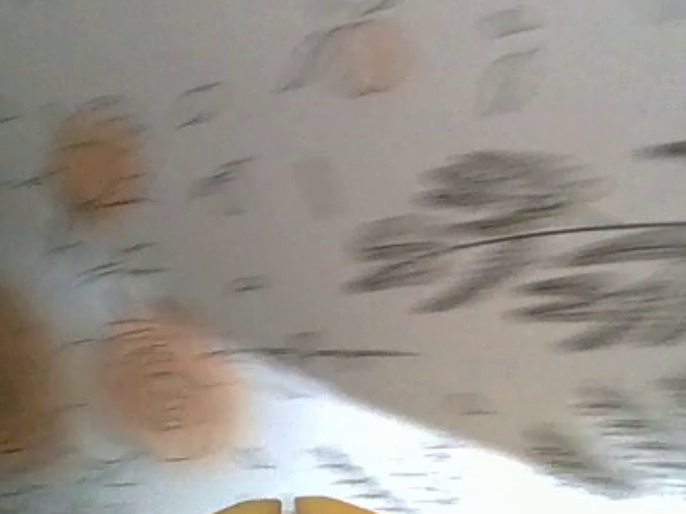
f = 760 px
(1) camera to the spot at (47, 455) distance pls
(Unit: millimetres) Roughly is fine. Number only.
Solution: 140
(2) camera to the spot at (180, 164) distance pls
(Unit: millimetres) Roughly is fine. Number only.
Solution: 112
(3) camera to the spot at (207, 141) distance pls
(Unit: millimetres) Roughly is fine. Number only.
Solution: 109
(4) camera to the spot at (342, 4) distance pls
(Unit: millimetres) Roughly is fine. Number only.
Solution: 97
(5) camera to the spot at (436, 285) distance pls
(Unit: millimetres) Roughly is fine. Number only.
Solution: 102
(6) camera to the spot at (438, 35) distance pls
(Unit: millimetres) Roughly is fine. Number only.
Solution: 93
